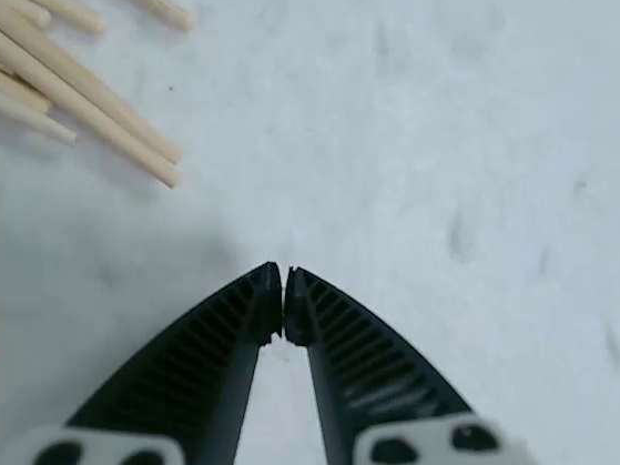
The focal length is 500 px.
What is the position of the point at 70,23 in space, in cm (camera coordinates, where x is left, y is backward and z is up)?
(7.2, -15.1, 6.3)

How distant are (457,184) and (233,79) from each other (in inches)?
3.70

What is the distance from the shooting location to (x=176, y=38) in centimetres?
16.4

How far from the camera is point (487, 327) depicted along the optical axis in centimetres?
19.7

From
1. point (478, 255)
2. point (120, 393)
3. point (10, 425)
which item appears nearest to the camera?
point (120, 393)

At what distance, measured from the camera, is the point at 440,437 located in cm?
8.2

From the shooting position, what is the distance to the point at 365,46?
0.185 metres

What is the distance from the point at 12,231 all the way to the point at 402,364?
11.7 centimetres

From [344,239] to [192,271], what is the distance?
5.4 cm

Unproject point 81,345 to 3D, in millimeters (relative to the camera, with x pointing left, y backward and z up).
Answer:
(67, -149, -33)

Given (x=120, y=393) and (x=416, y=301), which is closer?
(x=120, y=393)

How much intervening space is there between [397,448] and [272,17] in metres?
0.147

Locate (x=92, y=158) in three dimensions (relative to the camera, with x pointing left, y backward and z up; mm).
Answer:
(66, -154, 23)

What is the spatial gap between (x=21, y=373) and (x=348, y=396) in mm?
103

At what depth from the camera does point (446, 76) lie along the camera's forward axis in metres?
0.196

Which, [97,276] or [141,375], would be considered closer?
[141,375]

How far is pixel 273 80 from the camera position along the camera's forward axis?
0.569 feet

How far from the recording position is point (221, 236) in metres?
0.164

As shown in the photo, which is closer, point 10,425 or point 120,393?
point 120,393

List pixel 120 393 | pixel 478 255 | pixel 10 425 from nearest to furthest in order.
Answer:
pixel 120 393
pixel 10 425
pixel 478 255

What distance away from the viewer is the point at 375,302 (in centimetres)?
18.0

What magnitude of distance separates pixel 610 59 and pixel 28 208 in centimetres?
23.9

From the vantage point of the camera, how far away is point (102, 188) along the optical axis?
0.154 meters
